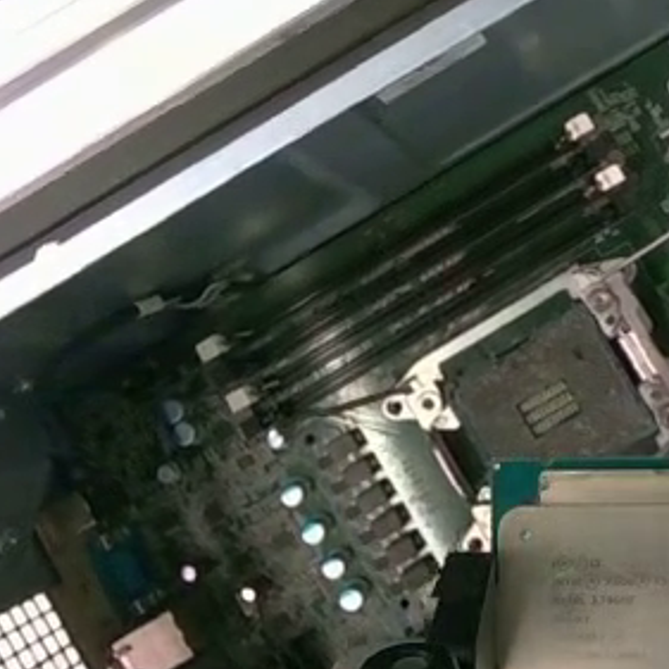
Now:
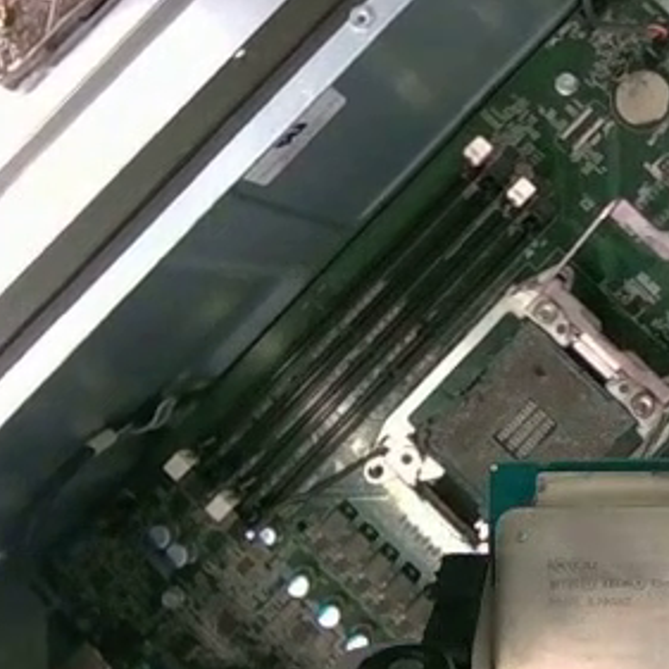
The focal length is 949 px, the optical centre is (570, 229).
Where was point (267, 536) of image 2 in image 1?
[275, 440]
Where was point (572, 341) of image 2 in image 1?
[618, 335]
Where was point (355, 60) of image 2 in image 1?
[520, 8]
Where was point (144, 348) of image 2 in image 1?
[217, 228]
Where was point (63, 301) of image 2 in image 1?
[181, 161]
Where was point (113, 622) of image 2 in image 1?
[106, 480]
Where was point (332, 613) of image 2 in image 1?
[316, 530]
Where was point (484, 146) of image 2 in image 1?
[586, 124]
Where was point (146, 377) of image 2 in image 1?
[207, 256]
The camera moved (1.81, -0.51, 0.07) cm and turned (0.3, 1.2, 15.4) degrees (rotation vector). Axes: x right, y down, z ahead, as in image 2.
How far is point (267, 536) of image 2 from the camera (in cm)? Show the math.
Match in image 1: (275, 440)
Lens distortion: small
Without the rotation = (275, 440) rotated by (-0.3, -1.2, -15.4) degrees = (321, 520)
Disparity in x = 321 − 267 = 54 px
Pixels from centre = 321 − 570 = -249 px
Depth = (focal length × move right − pixels from centre × move ahead) ÷ disparity = (949 × 1.81 − (-249) × 0.07) ÷ 54 = (1717.69 − (-17.43)) ÷ 54 = 1735.12 ÷ 54 = 32.1 cm
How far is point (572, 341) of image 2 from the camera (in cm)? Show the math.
Match in image 1: (618, 335)
Lens distortion: small
Without the rotation = (618, 335) rotated by (-0.3, -1.2, -15.4) degrees = (625, 326)
Disparity in x = 625 − 572 = 53 px
Pixels from centre = 625 − 570 = 55 px
Depth = (focal length × move right − pixels from centre × move ahead) ÷ disparity = (949 × 1.81 − 55 × 0.07) ÷ 53 = (1717.69 − 3.85) ÷ 53 = 1713.84 ÷ 53 = 32.3 cm
